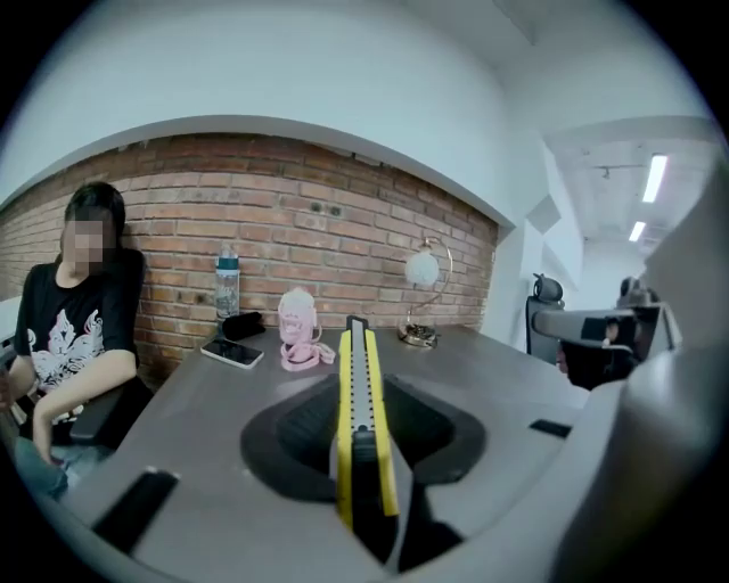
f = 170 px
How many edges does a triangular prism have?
Nine edges
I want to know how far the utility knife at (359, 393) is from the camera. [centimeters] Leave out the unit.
9.9
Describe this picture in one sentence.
A fisheye view shows a yellow and grey tool over a grey table with a phone, a water bottle, a pink item and a lamp, while a person in a black T-shirt sits to the left.
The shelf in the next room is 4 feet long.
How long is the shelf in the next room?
4 feet
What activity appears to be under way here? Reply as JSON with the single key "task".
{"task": "holding a yellow and grey tool above a tabletop"}
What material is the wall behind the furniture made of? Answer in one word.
Brick
